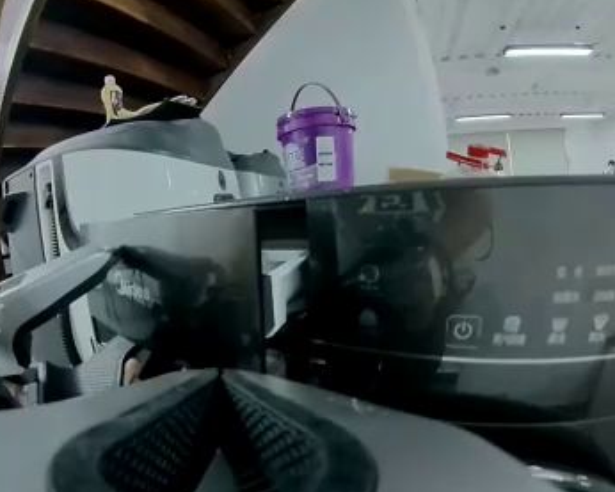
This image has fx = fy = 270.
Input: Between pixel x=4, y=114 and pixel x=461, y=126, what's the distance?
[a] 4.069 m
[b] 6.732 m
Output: [b]
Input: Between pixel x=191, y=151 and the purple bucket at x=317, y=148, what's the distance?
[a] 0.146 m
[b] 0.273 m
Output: [b]
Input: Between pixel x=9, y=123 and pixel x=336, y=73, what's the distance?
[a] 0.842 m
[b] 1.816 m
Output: [b]
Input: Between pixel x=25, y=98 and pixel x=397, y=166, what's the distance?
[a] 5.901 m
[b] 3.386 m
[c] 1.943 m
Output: [c]
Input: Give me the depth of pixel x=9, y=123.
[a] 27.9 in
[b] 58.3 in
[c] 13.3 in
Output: [a]
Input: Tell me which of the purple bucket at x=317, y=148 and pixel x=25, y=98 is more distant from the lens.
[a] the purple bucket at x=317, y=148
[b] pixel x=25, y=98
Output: [b]
